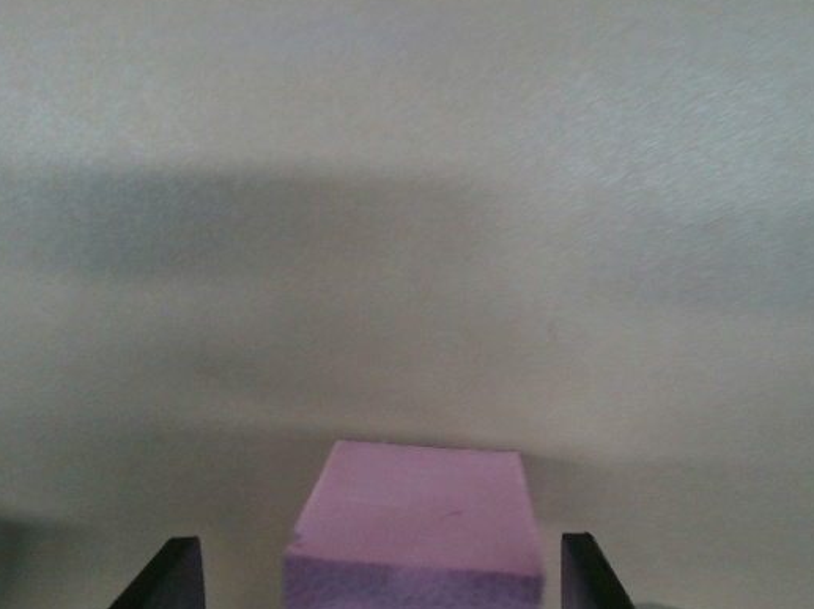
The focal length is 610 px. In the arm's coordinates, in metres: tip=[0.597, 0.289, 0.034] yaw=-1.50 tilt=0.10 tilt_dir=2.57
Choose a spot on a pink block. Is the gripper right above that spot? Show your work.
Pink block: pixel (414, 567)
Spot straight below the gripper: (383, 540)
Error right in the picture ≈ 0.011 m
Error up in the picture ≈ 0.008 m (measured in the arm's xy plane; from this camera angle, the point appears below the landing spot)
Picture right, in the arm's axes = (cos(yaw), sin(yaw)) = (cos(-1.50), sin(-1.50)) = (0.071, -0.997)
Picture up, in the arm's axes = (-sin(yaw), cos(yaw)) = (0.997, 0.071)
Move = error right · picture right + error up · picture up = 0.011 · (0.071, -0.997) + 0.008 · (0.997, 0.071) = (0.009, -0.010) m
Goal = tip + move = (0.597, 0.289) + (0.009, -0.010) = (0.606, 0.279) m
Length of the move = √(0.009² + (-0.010)²) = 0.013 m
Lined up (within 0.02 m)? 0.013 < 0.02, so yes
